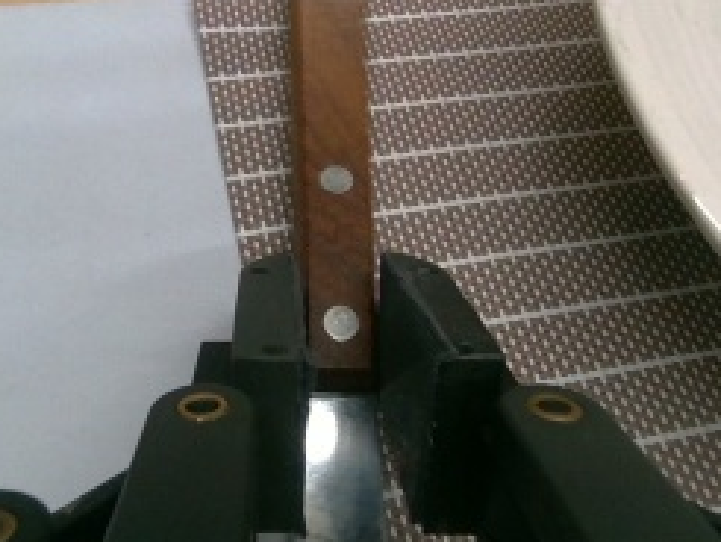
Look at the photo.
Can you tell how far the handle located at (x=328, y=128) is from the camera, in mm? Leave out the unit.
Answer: 108
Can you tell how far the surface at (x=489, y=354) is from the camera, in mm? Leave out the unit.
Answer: 77
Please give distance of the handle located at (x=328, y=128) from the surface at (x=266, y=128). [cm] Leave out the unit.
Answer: 2.7
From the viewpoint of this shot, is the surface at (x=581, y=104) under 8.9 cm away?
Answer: no
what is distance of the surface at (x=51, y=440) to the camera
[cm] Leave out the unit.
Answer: 9.7
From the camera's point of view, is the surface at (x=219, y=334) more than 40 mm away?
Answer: yes
